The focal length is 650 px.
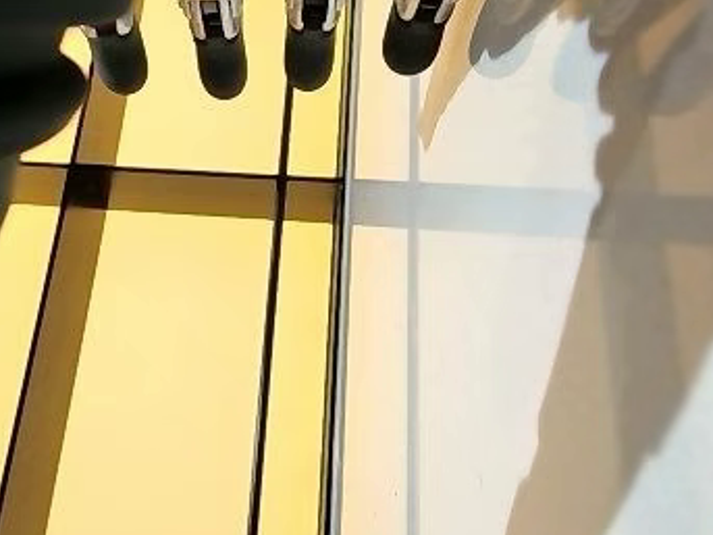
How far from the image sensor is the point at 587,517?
0.077 m

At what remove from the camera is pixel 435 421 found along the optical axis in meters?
0.141

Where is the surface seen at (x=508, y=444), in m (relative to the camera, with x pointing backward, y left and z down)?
(-0.102, -0.021, 0.025)

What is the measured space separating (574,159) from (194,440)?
594 mm

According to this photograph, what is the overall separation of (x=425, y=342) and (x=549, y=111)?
0.072 metres

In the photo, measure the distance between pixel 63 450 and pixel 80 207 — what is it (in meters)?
0.266

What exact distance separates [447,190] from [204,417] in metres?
0.539

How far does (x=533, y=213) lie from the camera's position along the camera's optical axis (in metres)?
0.097

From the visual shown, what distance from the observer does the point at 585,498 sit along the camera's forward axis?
0.255ft

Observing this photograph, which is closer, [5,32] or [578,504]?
[5,32]

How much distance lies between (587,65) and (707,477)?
0.152ft

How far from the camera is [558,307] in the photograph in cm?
8.7

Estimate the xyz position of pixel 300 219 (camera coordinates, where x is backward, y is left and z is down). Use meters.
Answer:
(-0.730, 0.062, -0.053)

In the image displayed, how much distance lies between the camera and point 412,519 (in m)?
0.154

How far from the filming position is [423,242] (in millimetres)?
159

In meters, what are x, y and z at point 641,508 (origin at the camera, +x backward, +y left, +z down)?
(-0.067, -0.025, 0.022)

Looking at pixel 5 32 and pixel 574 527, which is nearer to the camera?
pixel 5 32

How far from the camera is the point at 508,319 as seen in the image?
10.2 centimetres

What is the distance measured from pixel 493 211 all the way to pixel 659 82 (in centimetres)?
4.4

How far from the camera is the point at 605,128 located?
0.078m
